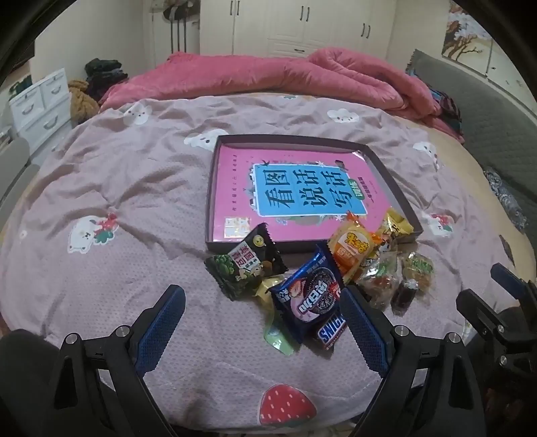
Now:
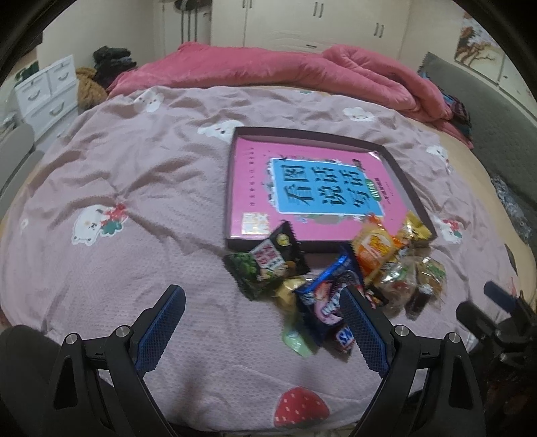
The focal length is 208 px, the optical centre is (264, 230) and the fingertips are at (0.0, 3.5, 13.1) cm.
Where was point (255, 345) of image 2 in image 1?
[238, 343]
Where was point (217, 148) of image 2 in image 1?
[201, 157]
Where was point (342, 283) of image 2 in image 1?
[318, 280]
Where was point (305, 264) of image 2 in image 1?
[282, 263]
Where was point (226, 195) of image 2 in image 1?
[209, 202]
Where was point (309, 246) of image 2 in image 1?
[286, 246]
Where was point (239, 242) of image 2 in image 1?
[219, 245]
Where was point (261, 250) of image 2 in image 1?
[238, 251]
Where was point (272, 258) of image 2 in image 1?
[249, 259]
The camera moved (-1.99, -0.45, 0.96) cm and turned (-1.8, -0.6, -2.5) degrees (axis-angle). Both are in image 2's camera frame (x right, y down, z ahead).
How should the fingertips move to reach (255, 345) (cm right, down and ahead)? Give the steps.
Same point in image 1: (238, 343)
Lens distortion: too large to triangulate
Depth by eye: about 16.8 cm
Right of the camera: about -0.8 cm
Down from the camera: about 10.5 cm
Offset = (right, down, depth) - fingertips = (-0.8, 10.5, 16.8) - (0.0, 3.5, 13.1) = (-0.8, 7.0, 3.7) cm
If I closed now, would that point be between the fingertips? no
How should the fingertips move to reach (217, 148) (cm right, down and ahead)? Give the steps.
Same point in image 1: (201, 157)
Lens distortion: too large to triangulate
Depth by eye: about 30.0 cm
Right of the camera: about -7.3 cm
Down from the camera: about -12.7 cm
Offset = (right, down, depth) - fingertips = (-7.3, -12.7, 30.0) - (0.0, 3.5, 13.1) = (-7.3, -16.2, 16.9) cm
If I closed now, would that point be between the fingertips? no
